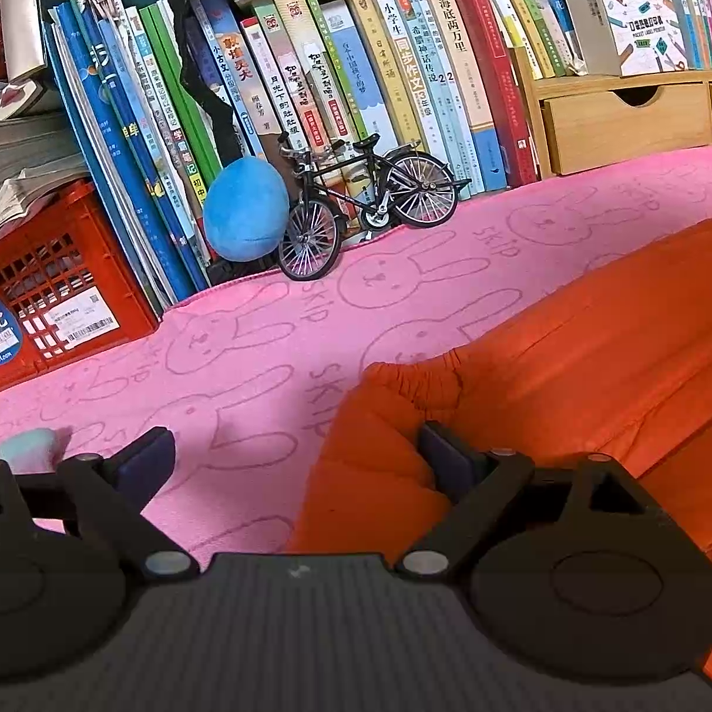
How wide must the gripper open to fit around the blue plush ball at [246, 207]?
[1] 9 cm [2] 6 cm
2
Estimate the camera's range to the red crate at [60, 254].
[1] 15 cm [2] 142 cm [3] 32 cm [4] 67 cm
3
How far from the blue plush ball at [246, 207] is the toy bicycle at [416, 188]?
[1] 14 cm [2] 8 cm
1
Which of the toy bicycle at [416, 188] or the pink blanket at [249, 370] is the shorter distance from the camera?
[1] the pink blanket [2] the toy bicycle
1
Give the 3D distance separating the red crate at [60, 254] and the pink blanket at [249, 370].
[1] 2 cm [2] 5 cm [3] 10 cm [4] 20 cm
4
At what distance from the camera does the blue plush ball at [246, 207] appear?
[1] 29 cm [2] 18 cm
1
